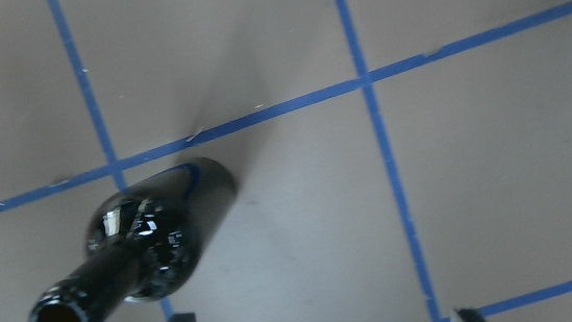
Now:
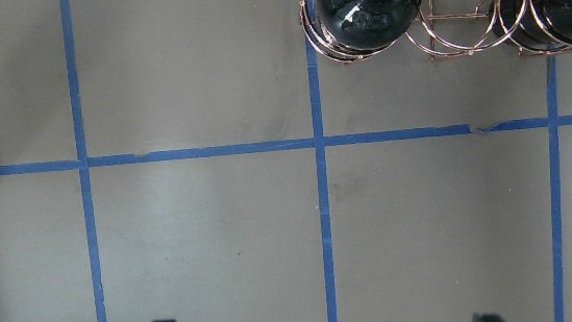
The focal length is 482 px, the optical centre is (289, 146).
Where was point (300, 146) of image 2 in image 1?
out of view
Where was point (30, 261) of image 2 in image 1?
[326, 207]
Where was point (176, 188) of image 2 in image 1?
[481, 81]
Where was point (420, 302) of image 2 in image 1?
out of view
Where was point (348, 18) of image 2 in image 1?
out of view
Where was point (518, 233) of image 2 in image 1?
out of view
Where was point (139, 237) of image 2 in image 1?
[447, 149]
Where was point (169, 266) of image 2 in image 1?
[488, 175]
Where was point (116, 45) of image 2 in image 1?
out of view
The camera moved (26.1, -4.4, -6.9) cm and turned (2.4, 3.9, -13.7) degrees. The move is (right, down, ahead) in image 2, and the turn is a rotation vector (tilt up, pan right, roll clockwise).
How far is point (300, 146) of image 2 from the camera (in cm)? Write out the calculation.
Same point in image 1: out of view, so can't triangulate
Estimated depth ~ 49.2 cm
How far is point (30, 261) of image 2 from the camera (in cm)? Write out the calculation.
Same point in image 1: (326, 207)
Lens distortion: small
Without the rotation = (326, 207) rotated by (-2.4, -3.9, 13.7) degrees = (276, 230)
Disparity in x = 276 - 30 = 246 px
Pixels from centre = 276 - 289 = -13 px
Depth = (focal length * move right - pixels from centre * move ahead) / disparity = (482 * 26.1 - (-13) * (-6.9)) / 246 = (12580.2 - 89.7) / 246 = 12490.5 / 246 = 50.8 cm
